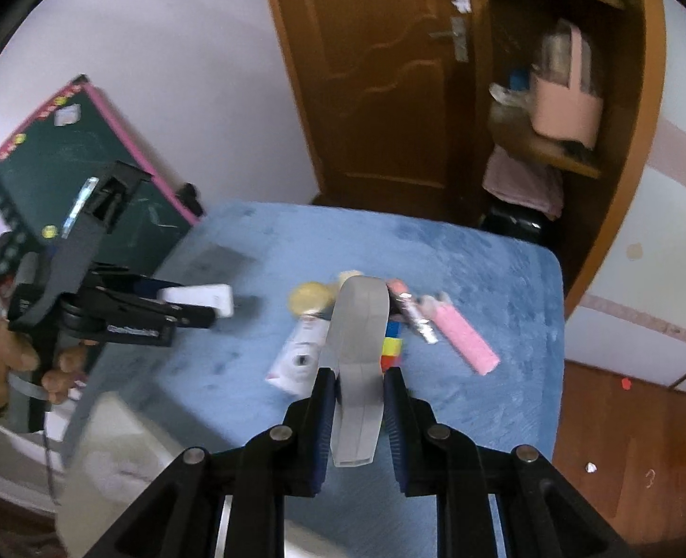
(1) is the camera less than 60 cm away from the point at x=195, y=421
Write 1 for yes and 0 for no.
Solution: 1
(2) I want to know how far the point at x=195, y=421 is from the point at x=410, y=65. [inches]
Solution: roughly 47.9 in
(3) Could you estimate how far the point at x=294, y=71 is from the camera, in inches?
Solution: The depth is 42.1 in.
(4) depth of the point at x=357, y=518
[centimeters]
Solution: It's roughly 18.2 cm from the lens.
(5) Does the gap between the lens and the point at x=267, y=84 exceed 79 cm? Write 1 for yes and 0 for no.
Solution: 1
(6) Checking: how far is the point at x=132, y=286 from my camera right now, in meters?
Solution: Its depth is about 0.205 m.
